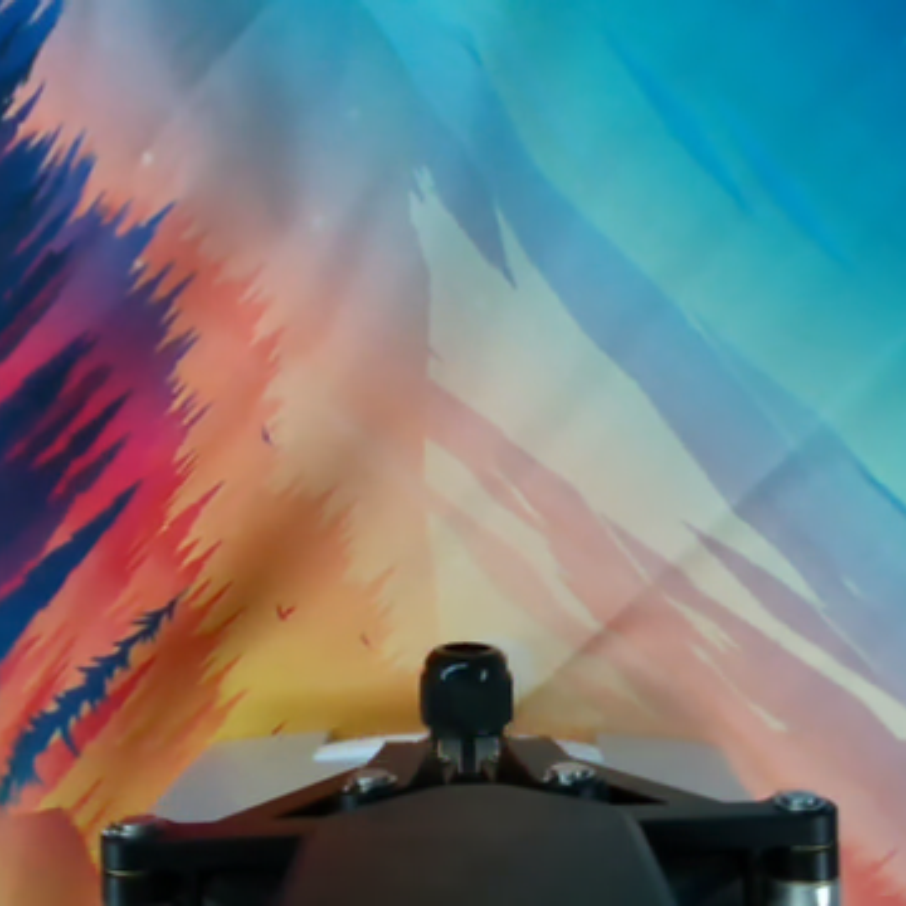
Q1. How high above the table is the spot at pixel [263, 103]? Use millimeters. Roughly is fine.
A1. 0mm

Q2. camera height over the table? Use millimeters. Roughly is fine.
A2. 354mm

